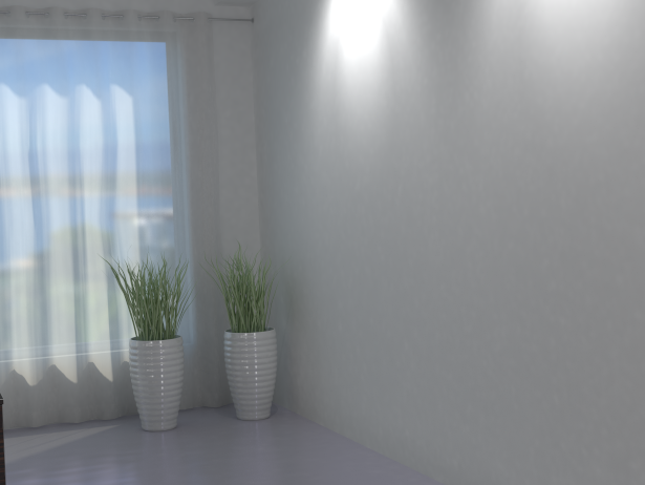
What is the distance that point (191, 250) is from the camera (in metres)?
7.31

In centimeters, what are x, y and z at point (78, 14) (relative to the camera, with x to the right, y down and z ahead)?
(-184, -172, 687)

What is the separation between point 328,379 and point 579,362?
265 centimetres

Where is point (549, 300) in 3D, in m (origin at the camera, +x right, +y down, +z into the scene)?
(1.00, 0.26, 4.23)

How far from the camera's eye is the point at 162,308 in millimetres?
6684

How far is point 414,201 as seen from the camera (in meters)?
5.26

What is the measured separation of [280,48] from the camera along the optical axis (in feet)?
22.8

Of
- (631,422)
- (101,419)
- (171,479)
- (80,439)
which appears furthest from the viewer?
(101,419)

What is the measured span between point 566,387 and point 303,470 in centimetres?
190

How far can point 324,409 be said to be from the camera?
656cm

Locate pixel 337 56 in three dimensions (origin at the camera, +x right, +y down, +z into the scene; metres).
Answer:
(0.09, -1.22, 6.07)

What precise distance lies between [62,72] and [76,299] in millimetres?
1698

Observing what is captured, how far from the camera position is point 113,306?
22.9 ft

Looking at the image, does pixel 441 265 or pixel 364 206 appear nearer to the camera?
pixel 441 265

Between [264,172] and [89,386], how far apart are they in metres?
2.14

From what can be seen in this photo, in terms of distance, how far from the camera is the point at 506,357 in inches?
179

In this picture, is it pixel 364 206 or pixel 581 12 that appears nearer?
pixel 581 12

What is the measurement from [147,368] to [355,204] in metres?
1.91

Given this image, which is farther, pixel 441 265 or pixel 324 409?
pixel 324 409

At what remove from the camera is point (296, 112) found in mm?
6741

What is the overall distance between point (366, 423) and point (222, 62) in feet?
10.4

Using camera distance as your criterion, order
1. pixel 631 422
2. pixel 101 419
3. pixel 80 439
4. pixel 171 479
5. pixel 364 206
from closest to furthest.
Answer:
pixel 631 422, pixel 171 479, pixel 364 206, pixel 80 439, pixel 101 419

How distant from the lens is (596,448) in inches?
158
